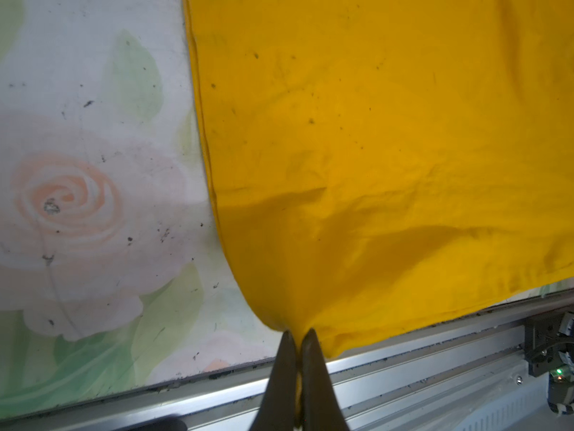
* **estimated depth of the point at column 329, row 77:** 7 in.
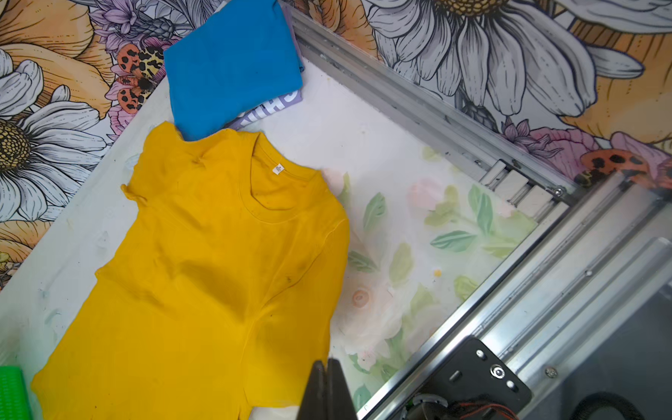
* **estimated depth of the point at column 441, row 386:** 7 in.
